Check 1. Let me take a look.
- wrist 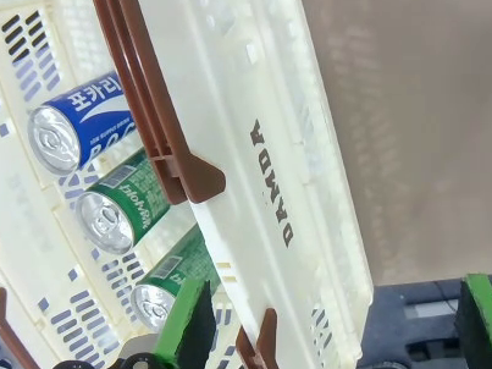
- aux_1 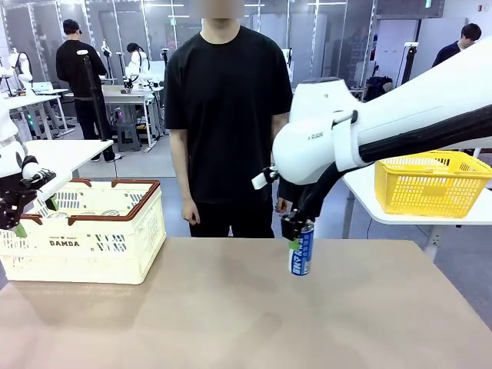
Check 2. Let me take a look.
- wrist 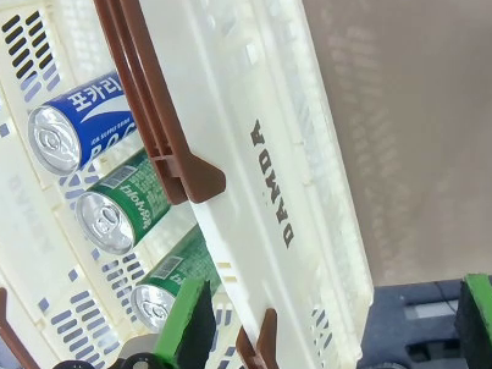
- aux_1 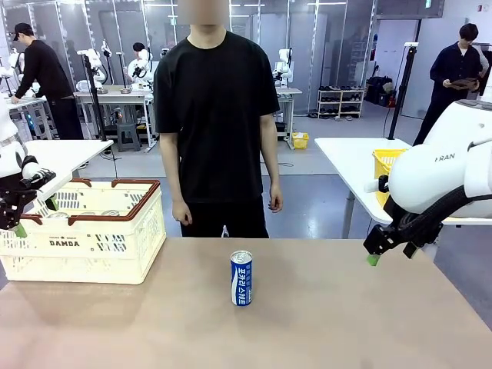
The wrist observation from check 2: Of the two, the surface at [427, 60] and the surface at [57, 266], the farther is the surface at [57, 266].
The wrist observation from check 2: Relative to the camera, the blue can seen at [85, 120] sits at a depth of 11.0 inches.
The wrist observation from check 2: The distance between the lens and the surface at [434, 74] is 11.6 inches.
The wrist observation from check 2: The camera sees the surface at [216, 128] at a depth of 6.9 inches.
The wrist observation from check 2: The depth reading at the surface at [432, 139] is 12.5 inches.
